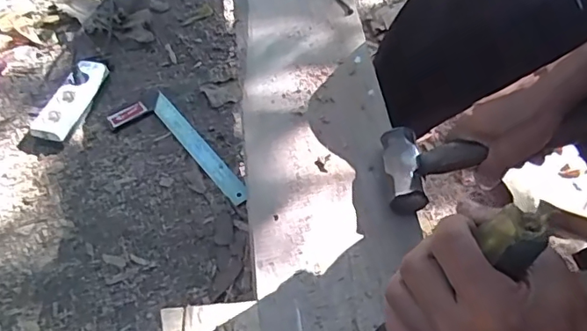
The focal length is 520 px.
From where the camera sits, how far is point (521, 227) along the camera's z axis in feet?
0.847

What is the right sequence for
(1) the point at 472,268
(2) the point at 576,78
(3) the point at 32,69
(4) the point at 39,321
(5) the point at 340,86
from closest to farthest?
(1) the point at 472,268
(2) the point at 576,78
(5) the point at 340,86
(4) the point at 39,321
(3) the point at 32,69

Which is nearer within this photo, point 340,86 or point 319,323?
point 319,323

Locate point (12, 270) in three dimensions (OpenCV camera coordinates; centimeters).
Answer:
(-41.9, 15.7, 76.9)

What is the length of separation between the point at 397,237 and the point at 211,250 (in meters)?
0.385

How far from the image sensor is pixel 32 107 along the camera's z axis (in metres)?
0.953

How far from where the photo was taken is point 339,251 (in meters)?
0.505

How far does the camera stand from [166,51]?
1065 mm

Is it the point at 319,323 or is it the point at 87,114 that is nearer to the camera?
the point at 319,323

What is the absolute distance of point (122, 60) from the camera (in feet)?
3.353

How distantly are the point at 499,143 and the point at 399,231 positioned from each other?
12.9 centimetres

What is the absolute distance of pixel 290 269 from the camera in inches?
19.34

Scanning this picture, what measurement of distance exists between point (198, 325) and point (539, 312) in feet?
0.954

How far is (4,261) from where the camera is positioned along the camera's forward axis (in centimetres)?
77.5

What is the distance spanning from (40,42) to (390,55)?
29.08 inches

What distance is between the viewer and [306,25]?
2.284 feet

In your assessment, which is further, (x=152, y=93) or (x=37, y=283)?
(x=152, y=93)

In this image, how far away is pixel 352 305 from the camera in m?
0.473

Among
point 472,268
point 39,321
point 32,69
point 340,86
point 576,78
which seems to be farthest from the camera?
point 32,69

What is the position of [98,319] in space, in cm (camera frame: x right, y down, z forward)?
(-28.3, 22.3, 74.8)

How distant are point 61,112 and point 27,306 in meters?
0.346

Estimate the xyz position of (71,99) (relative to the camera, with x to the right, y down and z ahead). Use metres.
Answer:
(-0.402, -0.119, 0.934)

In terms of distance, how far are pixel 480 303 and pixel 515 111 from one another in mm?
252
